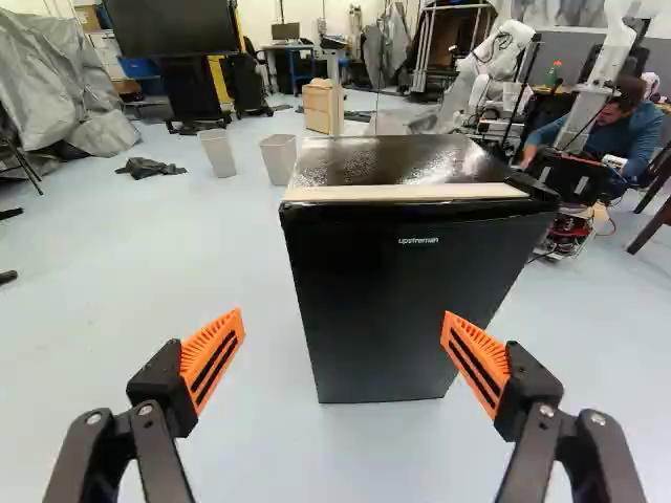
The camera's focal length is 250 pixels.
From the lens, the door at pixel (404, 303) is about 55.9 cm away.
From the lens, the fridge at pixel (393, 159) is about 57.3 cm away.
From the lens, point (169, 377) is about 11.1 cm away.
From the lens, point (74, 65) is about 255.4 cm away.
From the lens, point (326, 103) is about 331.4 cm away.
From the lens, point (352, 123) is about 432.6 cm away.
